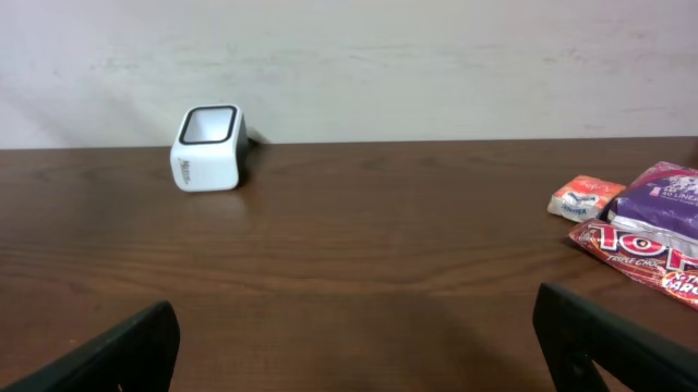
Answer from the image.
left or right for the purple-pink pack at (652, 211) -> right
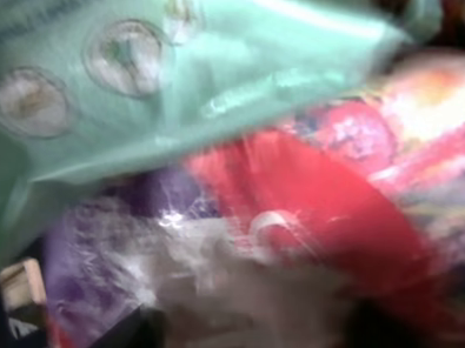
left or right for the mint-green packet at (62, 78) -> left
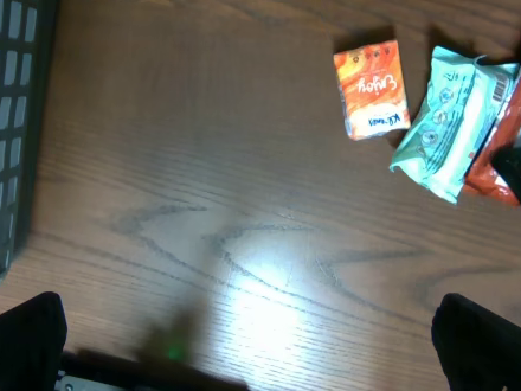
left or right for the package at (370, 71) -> right
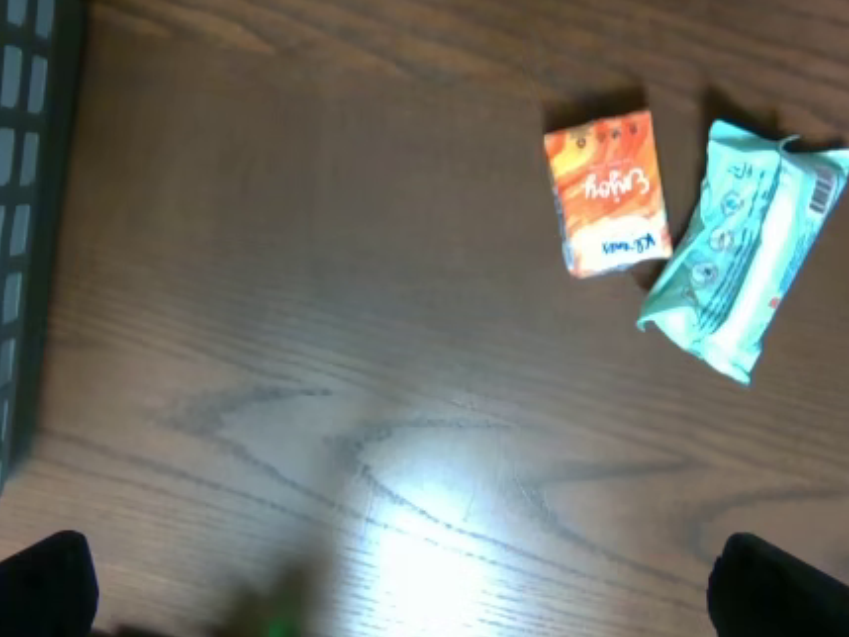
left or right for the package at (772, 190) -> right
